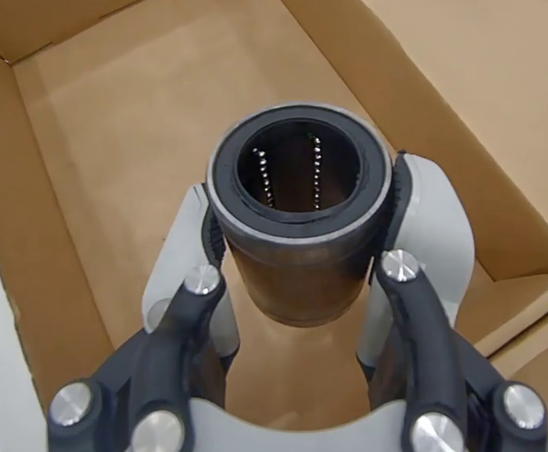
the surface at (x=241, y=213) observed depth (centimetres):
9.8
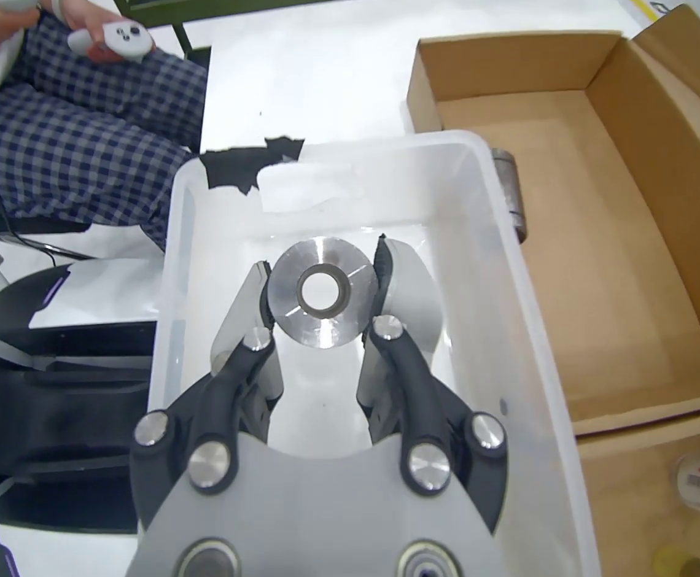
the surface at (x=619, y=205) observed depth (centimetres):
26.7
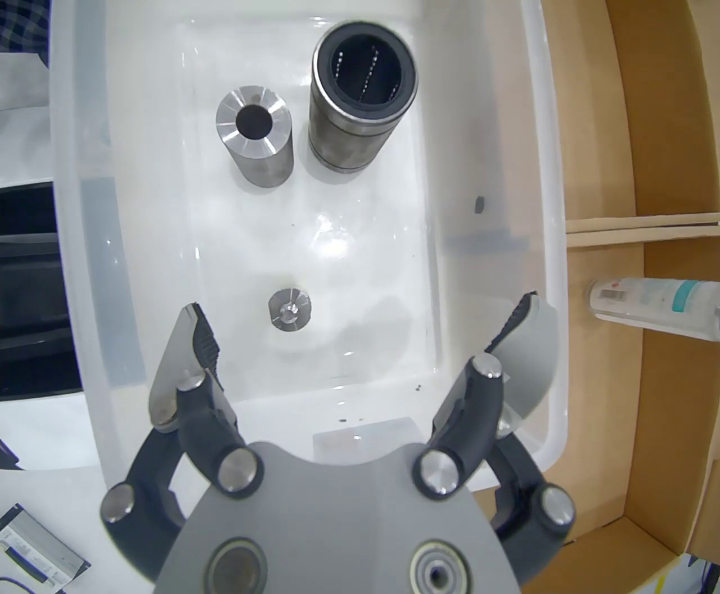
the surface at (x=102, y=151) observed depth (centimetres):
16.6
